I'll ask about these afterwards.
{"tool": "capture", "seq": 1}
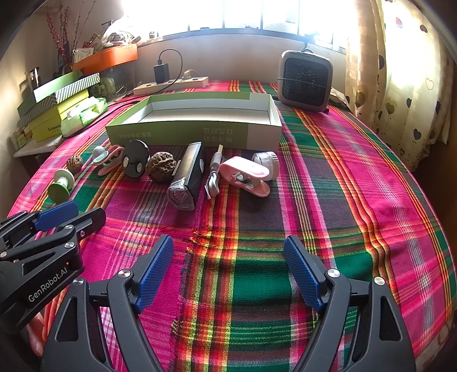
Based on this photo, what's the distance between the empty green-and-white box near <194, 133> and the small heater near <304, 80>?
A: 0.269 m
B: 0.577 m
A
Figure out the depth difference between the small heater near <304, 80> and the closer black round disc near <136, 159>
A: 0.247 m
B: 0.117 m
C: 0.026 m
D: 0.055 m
B
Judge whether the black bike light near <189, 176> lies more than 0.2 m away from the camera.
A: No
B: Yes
A
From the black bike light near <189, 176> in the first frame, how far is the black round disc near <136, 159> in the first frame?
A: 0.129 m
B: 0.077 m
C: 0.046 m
B
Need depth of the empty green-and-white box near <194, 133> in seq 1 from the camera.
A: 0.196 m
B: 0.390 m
A
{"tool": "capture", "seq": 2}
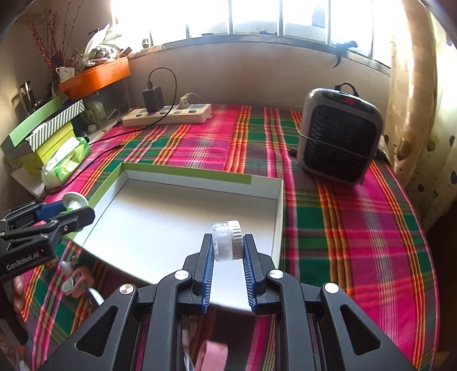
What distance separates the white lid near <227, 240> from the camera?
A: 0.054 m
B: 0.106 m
B
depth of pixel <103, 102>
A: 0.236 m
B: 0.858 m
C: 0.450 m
C
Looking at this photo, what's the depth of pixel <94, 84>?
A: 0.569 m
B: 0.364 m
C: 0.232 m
B
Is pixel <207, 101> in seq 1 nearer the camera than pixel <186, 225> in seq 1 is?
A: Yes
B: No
B
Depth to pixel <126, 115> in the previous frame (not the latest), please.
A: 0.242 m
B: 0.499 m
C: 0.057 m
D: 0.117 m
A
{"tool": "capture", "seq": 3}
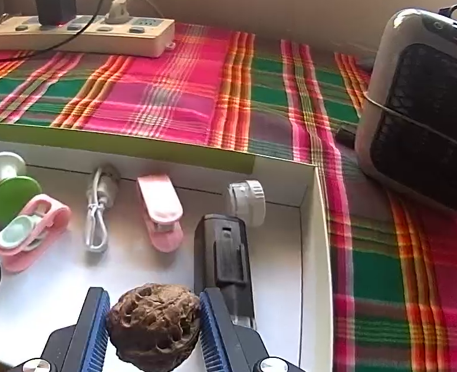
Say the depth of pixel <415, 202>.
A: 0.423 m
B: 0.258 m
B
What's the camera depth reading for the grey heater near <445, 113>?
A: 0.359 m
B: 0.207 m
B
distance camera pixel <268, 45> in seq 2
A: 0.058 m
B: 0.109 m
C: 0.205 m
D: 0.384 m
D
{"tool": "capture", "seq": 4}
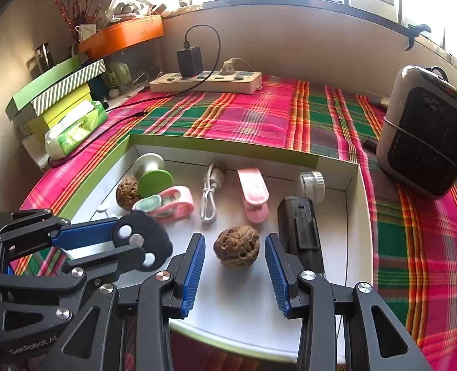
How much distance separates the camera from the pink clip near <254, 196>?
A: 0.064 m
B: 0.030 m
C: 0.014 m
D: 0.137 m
D
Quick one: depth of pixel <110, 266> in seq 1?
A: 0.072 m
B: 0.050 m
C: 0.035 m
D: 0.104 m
D
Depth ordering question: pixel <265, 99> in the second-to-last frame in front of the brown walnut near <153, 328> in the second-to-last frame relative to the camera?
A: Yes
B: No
B
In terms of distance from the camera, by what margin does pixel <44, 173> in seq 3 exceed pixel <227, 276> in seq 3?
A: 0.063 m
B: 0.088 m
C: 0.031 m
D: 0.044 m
A
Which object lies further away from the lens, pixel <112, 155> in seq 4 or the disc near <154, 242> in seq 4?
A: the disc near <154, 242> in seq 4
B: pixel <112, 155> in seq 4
B
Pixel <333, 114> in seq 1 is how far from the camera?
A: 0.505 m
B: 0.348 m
B
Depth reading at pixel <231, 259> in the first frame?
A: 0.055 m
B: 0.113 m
B
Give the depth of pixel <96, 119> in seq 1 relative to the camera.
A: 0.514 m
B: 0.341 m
B
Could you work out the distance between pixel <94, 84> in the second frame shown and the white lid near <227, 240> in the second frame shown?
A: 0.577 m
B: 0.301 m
A
